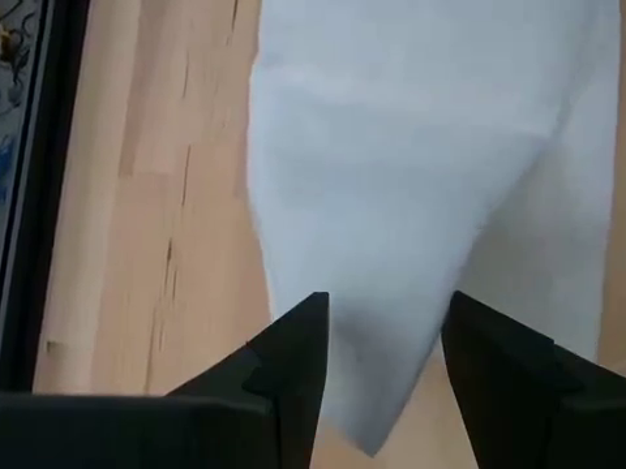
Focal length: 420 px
- Horizontal and vertical move so the jaws point at the napkin seen at <436, 170>? I need it in centimetres.
- 2.2 centimeters to the right, then 2.6 centimeters up
- how much further forward from the jaw tips to the napkin seen at <436, 170>
I need it in centimetres.
- approximately 5.8 centimeters
